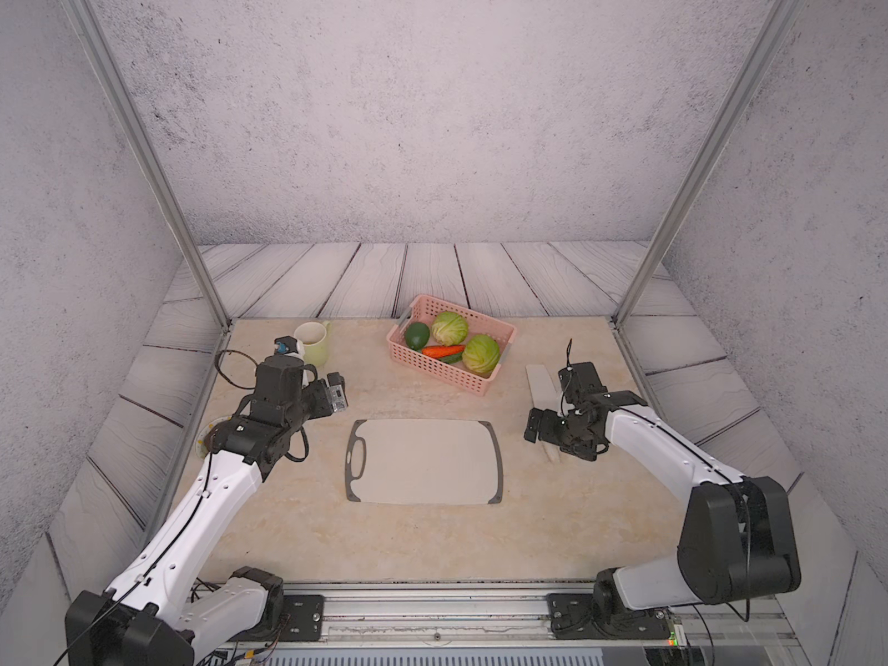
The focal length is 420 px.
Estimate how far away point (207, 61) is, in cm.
78.1
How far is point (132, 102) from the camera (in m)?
0.82
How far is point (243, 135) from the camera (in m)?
0.88
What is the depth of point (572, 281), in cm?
117.4
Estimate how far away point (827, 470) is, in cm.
67.2
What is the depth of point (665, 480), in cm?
52.4
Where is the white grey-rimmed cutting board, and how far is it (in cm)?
(454, 461), 94.7 cm
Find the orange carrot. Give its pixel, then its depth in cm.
(433, 352), 112.8 cm
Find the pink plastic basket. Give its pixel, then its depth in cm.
(422, 309), 121.6 cm
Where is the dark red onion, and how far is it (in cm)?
(209, 438), 91.9 cm
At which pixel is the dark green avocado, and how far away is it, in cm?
(416, 336), 114.9 cm
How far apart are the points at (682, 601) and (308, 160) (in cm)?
99.8
